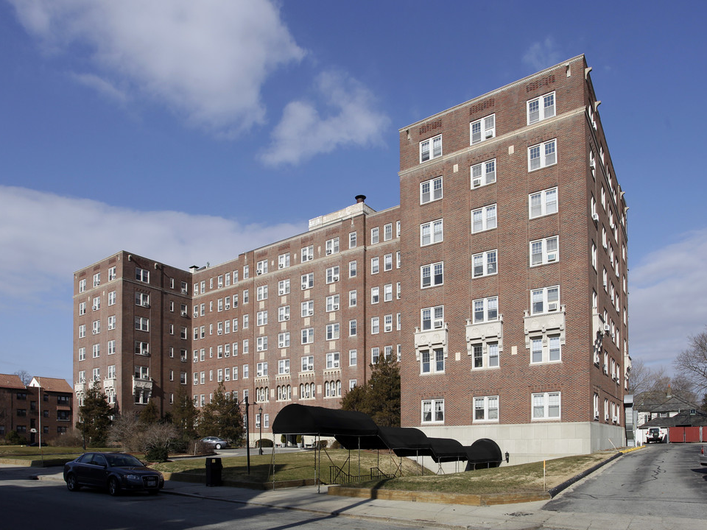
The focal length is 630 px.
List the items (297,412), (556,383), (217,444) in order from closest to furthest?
(297,412)
(556,383)
(217,444)

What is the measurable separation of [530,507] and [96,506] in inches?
547

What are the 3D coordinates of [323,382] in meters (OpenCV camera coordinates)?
(-3.23, 12.72, 68.36)

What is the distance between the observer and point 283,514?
1970 centimetres

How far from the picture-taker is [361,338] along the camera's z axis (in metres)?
65.4

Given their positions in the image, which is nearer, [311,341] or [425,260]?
[425,260]

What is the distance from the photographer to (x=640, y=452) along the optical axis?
136 ft

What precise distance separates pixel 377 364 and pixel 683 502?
3758 cm

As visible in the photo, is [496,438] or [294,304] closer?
[496,438]

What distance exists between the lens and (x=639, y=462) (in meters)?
31.9

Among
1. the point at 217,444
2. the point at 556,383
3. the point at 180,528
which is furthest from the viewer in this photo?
the point at 217,444

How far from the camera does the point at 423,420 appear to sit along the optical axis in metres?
45.3

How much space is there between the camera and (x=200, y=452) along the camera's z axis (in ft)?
172

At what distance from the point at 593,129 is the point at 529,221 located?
8563 mm

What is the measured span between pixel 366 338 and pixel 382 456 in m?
23.2

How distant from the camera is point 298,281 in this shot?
242 feet

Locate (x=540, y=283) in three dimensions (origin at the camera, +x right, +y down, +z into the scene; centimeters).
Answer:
(1207, 116, 4073)

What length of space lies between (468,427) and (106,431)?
1764 inches

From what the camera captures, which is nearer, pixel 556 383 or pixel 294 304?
pixel 556 383

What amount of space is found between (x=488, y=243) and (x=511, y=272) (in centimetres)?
287

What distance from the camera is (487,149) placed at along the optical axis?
45065mm

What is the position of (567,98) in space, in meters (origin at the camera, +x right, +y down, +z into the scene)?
(14.06, -10.96, 41.58)

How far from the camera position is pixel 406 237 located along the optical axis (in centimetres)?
4883
